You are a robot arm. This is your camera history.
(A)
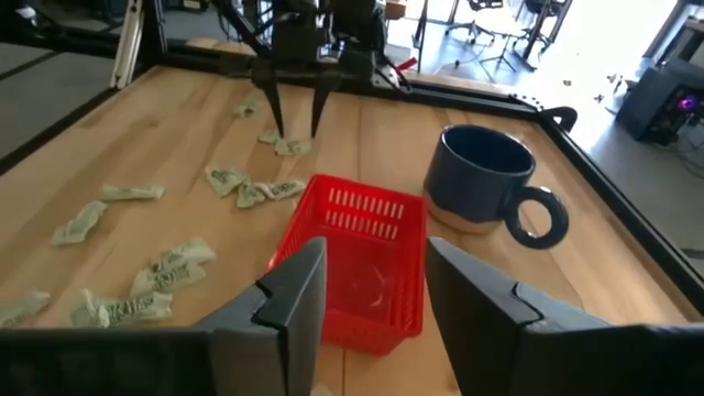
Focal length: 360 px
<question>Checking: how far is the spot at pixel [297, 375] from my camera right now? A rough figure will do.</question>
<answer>7 centimetres</answer>
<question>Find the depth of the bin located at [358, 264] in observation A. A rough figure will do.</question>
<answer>34 centimetres</answer>
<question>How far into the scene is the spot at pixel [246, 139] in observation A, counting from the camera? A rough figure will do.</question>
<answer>49 centimetres</answer>
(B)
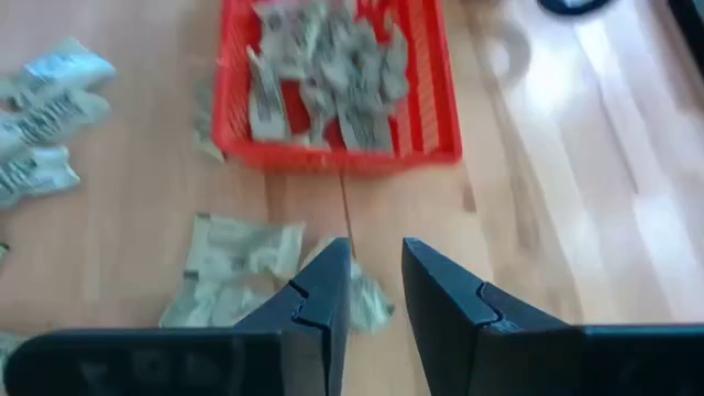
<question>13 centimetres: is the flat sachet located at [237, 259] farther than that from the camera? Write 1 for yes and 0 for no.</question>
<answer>1</answer>
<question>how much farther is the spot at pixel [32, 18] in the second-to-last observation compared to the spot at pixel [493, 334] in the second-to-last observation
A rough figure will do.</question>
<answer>56 centimetres</answer>
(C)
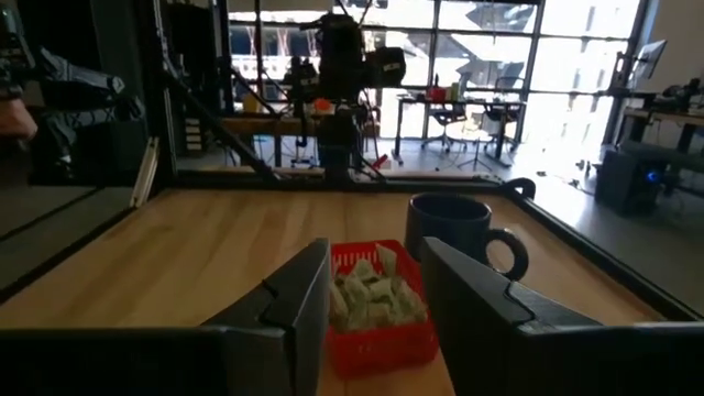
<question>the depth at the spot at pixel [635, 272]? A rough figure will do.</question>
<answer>45 centimetres</answer>
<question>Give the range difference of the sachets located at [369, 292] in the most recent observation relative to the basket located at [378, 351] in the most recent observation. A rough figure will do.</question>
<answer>5 centimetres</answer>
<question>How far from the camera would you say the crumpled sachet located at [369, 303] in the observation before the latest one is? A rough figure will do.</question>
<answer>19 centimetres</answer>
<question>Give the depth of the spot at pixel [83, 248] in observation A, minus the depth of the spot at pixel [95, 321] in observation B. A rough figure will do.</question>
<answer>15 centimetres</answer>
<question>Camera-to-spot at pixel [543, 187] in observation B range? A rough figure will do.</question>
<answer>25 centimetres</answer>
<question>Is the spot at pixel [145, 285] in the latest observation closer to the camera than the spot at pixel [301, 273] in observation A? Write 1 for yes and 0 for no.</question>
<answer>0</answer>
